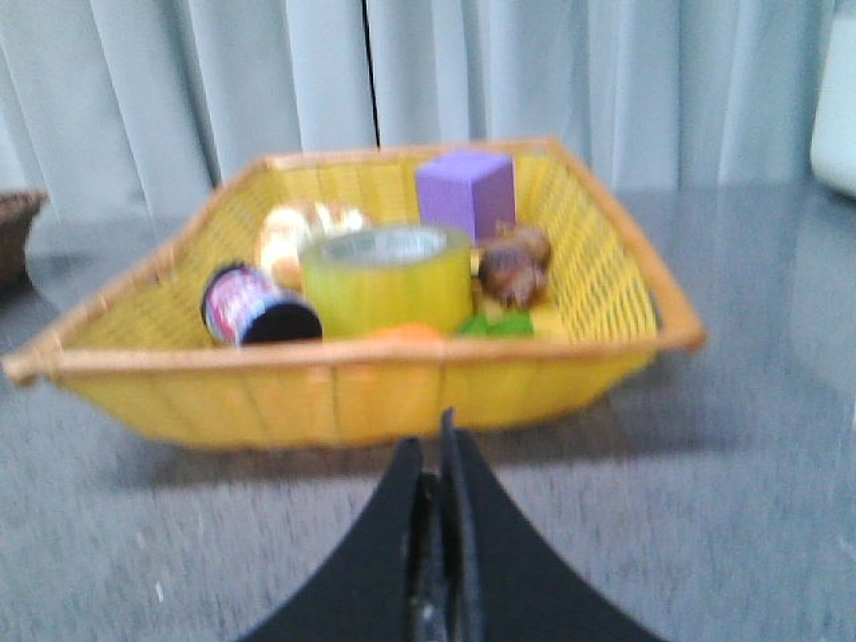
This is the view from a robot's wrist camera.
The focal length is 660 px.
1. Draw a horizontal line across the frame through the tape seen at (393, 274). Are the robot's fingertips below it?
Yes
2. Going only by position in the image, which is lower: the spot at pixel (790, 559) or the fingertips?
The spot at pixel (790, 559)
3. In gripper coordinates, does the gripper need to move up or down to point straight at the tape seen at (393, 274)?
Down
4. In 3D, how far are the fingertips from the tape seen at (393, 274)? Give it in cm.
26cm
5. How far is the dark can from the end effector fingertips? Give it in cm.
26cm
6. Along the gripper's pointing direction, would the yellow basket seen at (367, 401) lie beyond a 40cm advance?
No
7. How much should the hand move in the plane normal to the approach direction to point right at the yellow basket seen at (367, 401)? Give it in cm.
Left by 3cm, down by 7cm
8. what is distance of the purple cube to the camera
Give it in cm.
51cm
